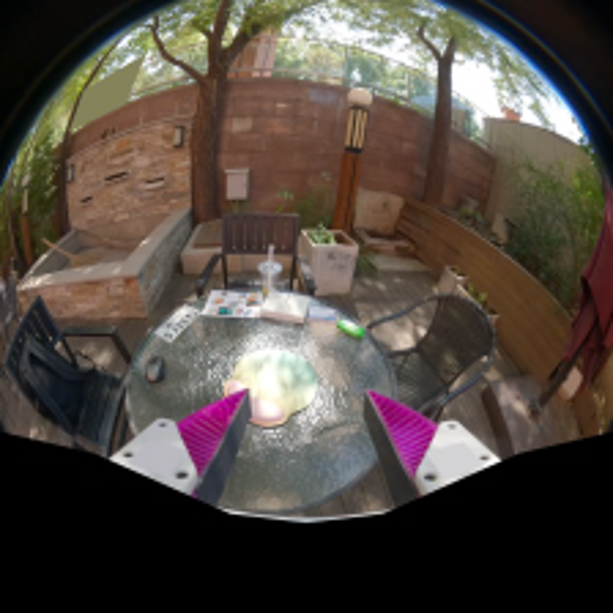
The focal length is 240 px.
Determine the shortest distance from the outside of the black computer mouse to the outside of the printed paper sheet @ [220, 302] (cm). 25.6 cm
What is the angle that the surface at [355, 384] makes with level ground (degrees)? 0 deg
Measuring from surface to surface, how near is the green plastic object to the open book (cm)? 11.0 cm
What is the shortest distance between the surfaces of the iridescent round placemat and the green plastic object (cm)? 18.6 cm
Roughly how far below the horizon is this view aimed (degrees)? 35 deg
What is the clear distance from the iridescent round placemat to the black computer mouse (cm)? 17.8 cm
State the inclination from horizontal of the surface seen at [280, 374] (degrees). 1 deg
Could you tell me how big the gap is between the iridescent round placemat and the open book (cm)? 15.0 cm
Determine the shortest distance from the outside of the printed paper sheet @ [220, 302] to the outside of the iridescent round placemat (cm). 17.7 cm
